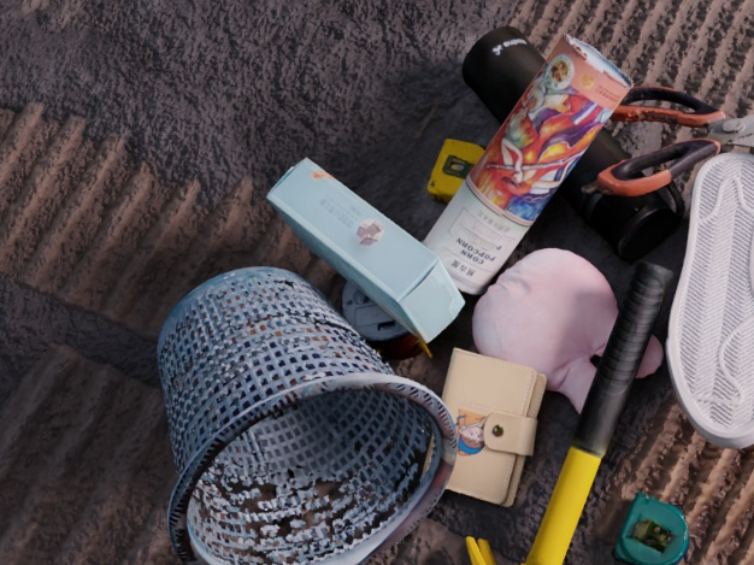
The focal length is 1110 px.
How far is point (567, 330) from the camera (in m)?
0.884
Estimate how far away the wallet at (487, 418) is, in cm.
90.1
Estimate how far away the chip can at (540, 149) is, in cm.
91.1
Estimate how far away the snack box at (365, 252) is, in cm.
90.9
